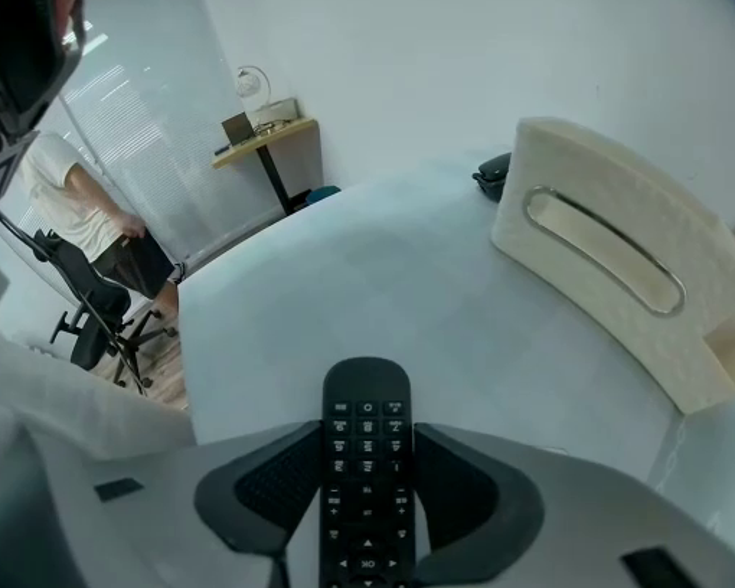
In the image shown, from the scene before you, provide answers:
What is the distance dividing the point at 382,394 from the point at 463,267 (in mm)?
128

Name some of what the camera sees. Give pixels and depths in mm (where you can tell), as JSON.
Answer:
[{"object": "black remote control", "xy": [368, 515], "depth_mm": 73}, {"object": "cream organizer box", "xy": [630, 277]}]

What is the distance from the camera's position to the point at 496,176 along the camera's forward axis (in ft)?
0.677

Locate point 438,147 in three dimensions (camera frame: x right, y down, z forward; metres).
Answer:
(0.202, -0.423, 0.554)

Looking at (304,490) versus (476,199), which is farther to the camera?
(476,199)

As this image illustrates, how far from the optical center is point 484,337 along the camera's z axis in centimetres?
13.6

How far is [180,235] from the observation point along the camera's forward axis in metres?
1.560

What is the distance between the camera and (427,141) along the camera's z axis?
1.887ft

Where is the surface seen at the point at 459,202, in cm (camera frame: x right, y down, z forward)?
(10.6, -10.9, 23.8)

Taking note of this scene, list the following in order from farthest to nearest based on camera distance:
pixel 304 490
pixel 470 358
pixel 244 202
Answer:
1. pixel 244 202
2. pixel 470 358
3. pixel 304 490

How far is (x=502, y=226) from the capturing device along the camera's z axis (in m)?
0.166

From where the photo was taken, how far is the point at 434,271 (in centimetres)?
17.9

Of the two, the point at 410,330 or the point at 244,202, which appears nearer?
the point at 410,330

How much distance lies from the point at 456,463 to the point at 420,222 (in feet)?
0.697

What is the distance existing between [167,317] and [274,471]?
2.177 m

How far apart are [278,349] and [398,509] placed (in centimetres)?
13.0

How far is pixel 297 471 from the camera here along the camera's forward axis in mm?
69

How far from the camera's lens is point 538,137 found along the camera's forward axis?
10.2 cm
